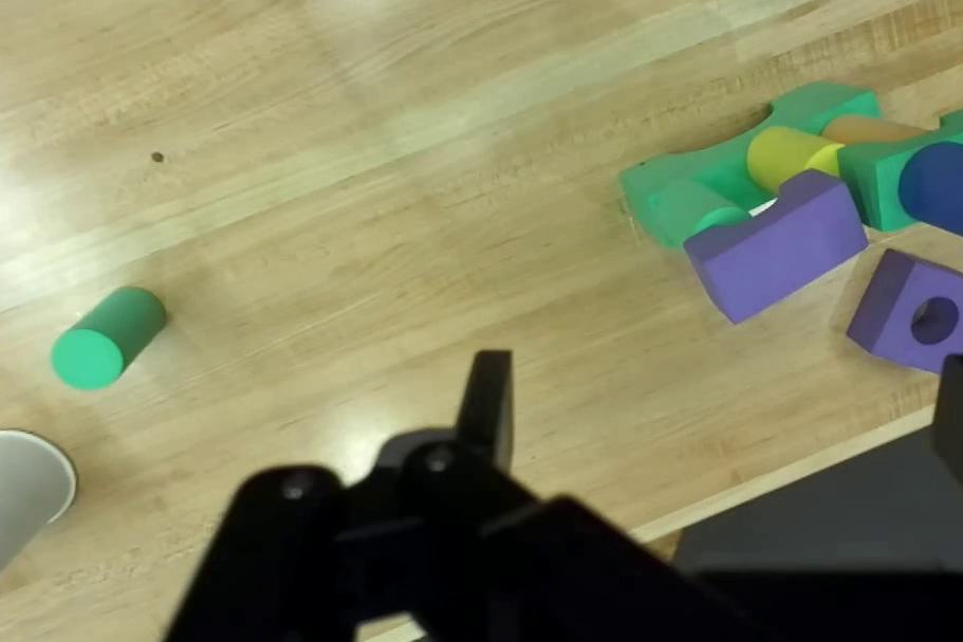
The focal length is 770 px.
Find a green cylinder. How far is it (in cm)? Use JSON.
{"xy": [106, 340], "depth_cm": 43.0}
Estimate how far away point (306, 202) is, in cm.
49.9
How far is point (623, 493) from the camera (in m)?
0.622
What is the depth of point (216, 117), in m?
0.472
